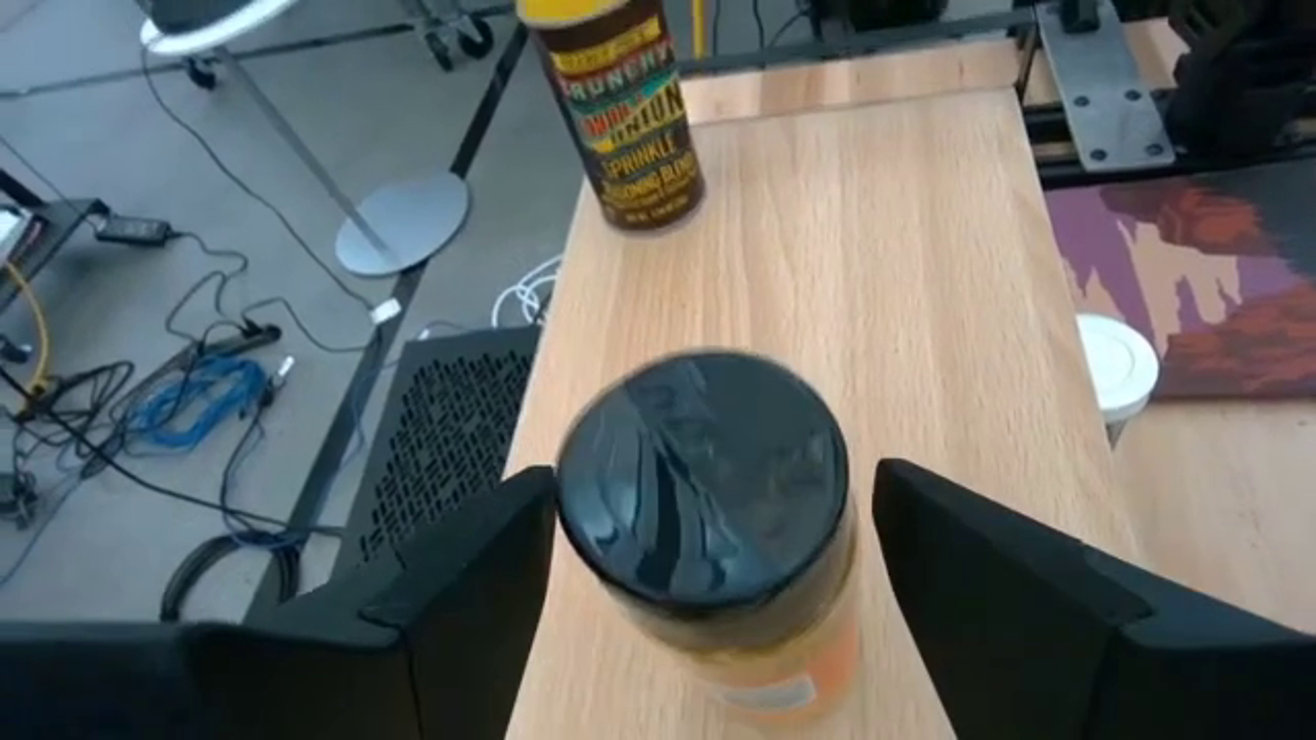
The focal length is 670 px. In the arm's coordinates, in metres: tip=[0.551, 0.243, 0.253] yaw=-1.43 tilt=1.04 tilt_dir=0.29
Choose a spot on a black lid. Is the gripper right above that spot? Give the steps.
Black lid: at (702, 463)
Going straight down, the gripper lands at: (724, 492)
Error right in the image ≈ 0.000 m
Error up in the image ≈ -0.003 m
Image right, in the arm's axes = (cos(yaw), sin(yaw)) = (cos(-1.43), sin(-1.43)) = (0.140, -0.990)
Image up, in the arm's axes = (-sin(yaw), cos(yaw)) = (0.990, 0.140)
Move = error right × image right + error up × image up = 0.000 × (0.140, -0.990) + (-0.003) × (0.990, 0.140) = (-0.003, 0.000) m
Goal = tip + move = (0.551, 0.243) + (-0.003, 0.000) = (0.548, 0.243) m
Length of the move = √((-0.003)² + 0.000²) = 0.003 m
Lined up (within 0.02 m)? 0.003 < 0.02, so yes
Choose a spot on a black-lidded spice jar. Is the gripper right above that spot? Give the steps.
Black-lidded spice jar: at (605, 44)
Going straight down, the gripper lands at: (724, 492)
Error right in the image ≈ -0.031 m
Error up in the image ≈ 0.175 m
Image right, in the arm's axes = (cos(yaw), sin(yaw)) = (cos(-1.43), sin(-1.43)) = (0.140, -0.990)
Image up, in the arm's axes = (-sin(yaw), cos(yaw)) = (0.990, 0.140)
Move = error right × image right + error up × image up = -0.031 × (0.140, -0.990) + 0.175 × (0.990, 0.140) = (0.169, 0.055) m
Goal = tip + move = (0.551, 0.243) + (0.169, 0.055) = (0.720, 0.298) m
Length of the move = √(0.169² + 0.055²) = 0.178 m
Lined up (within 0.02 m)? 0.178 ≥ 0.02, so no
